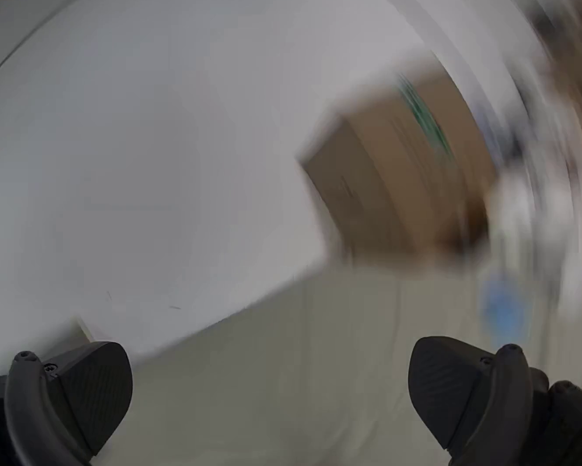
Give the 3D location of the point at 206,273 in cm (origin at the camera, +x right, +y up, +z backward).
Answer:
(-41.5, -20.4, -117.5)

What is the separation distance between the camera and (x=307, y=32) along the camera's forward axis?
1.219m

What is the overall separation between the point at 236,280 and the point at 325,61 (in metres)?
1.354

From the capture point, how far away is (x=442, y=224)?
2.318 feet

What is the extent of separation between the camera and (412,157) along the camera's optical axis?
2.218ft

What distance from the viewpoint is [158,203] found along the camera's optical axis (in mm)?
1117

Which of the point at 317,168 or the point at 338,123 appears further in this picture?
the point at 317,168

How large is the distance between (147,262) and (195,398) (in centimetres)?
78.3

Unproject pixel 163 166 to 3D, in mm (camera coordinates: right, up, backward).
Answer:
(-641, 335, -1112)

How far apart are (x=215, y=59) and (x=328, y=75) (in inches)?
25.84

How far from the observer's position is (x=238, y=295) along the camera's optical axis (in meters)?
1.208

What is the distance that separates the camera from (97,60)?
0.966 meters

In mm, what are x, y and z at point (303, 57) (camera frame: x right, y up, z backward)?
(94, 1021, -1223)

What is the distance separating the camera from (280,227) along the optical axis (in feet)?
4.073

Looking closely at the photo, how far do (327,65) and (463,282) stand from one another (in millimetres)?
1348

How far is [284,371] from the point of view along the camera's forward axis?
56.5 centimetres

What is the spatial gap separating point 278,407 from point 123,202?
46.22 inches

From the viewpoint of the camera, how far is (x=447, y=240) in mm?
714

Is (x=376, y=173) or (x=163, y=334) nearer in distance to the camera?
(x=376, y=173)

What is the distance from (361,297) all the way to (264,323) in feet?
1.285

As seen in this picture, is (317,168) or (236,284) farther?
(236,284)
